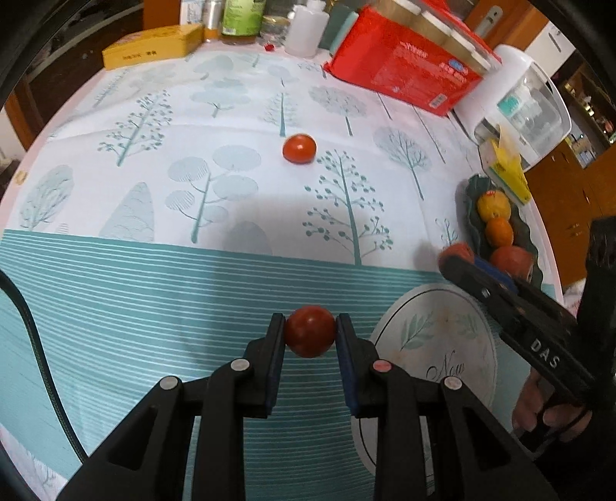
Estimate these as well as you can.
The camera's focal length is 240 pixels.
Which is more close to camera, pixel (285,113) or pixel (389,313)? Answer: Pixel (389,313)
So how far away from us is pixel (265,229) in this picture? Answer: ~0.178 m
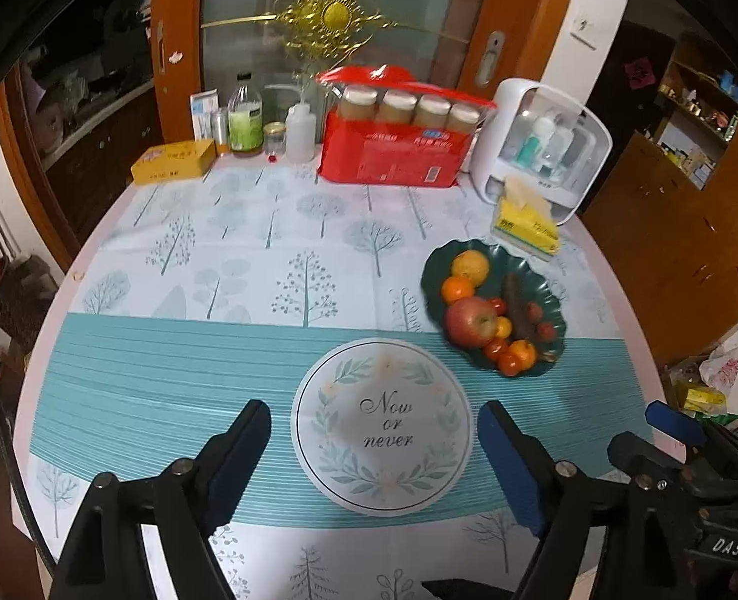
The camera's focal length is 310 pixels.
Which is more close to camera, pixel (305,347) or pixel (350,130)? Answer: Pixel (305,347)
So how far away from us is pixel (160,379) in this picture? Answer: ~0.296 m
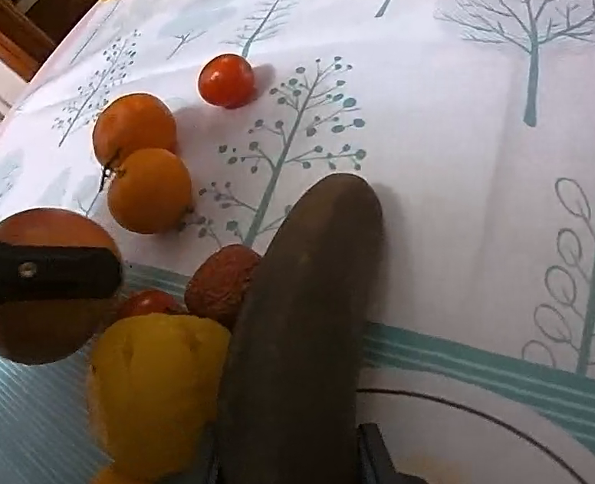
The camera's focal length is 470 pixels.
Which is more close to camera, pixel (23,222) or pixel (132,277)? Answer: Pixel (23,222)
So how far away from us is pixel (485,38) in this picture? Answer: ~0.191 m
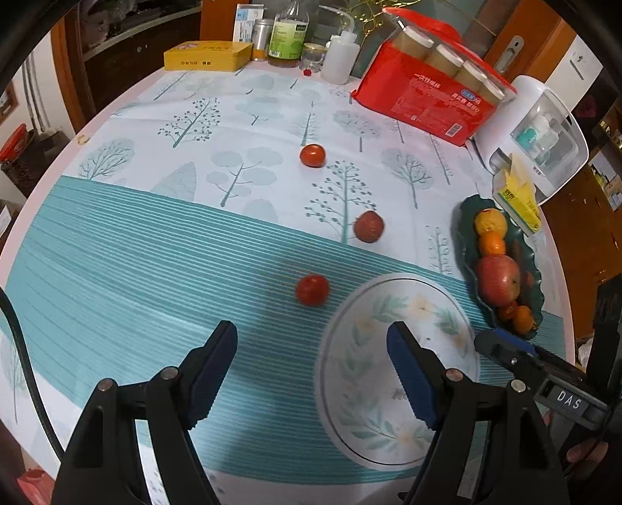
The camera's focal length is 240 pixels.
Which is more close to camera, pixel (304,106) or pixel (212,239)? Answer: Pixel (212,239)
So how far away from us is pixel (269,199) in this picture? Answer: ~0.249 m
